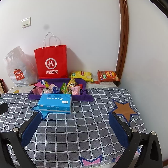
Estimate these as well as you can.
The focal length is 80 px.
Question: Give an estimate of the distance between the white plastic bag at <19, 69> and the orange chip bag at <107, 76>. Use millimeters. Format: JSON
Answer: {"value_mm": 712}

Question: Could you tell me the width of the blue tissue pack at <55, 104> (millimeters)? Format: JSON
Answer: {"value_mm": 96}

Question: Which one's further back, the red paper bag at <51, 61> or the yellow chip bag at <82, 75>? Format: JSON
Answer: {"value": "yellow chip bag"}

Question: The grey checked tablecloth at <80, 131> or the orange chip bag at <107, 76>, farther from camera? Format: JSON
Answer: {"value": "orange chip bag"}

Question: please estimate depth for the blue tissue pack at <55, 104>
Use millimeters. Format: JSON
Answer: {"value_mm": 351}

